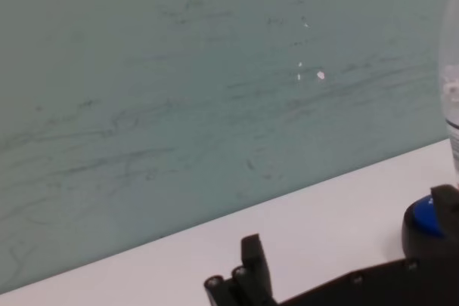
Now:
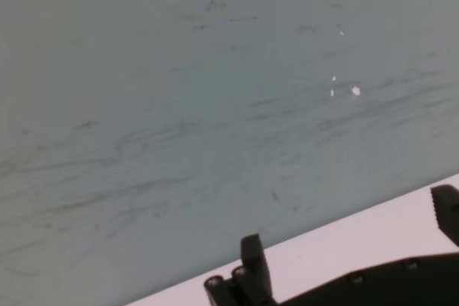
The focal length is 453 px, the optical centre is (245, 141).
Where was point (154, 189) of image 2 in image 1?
[145, 157]
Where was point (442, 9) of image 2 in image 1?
[399, 2]
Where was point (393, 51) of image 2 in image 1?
[354, 40]
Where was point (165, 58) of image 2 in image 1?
[152, 48]
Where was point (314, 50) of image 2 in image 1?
[282, 40]
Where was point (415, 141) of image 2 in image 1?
[377, 119]
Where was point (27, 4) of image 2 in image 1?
[39, 5]
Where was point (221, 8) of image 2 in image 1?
[199, 5]
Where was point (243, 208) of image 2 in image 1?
[222, 175]
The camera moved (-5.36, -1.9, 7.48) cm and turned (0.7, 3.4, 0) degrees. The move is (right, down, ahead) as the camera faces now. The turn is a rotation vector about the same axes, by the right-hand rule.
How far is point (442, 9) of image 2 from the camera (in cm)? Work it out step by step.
Match in image 1: (399, 2)
Lens distortion: small
Corrected for the turn = (399, 2) rotated by (-0.7, -3.4, 0) degrees = (369, 10)
Parallax in x = 369 - 442 = -73 px
Pixels from centre = 369 - 245 = 124 px
Depth = (focal length × move right - pixels from centre × move ahead) / parallax = (453 × (-5.36) - 124 × 7.48) / (-73) = (-2428.08 - 927.52) / (-73) = -3355.6 / (-73) = 46.0 cm
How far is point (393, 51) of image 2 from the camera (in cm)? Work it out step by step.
Match in image 1: (354, 40)
Lens distortion: small
Corrected for the turn = (354, 40) rotated by (-0.7, -3.4, 0) degrees = (326, 47)
Parallax in x = 326 - 393 = -67 px
Pixels from centre = 326 - 245 = 81 px
Depth = (focal length × move right - pixels from centre × move ahead) / parallax = (453 × (-5.36) - 81 × 7.48) / (-67) = (-2428.08 - 605.88) / (-67) = -3033.96 / (-67) = 45.3 cm
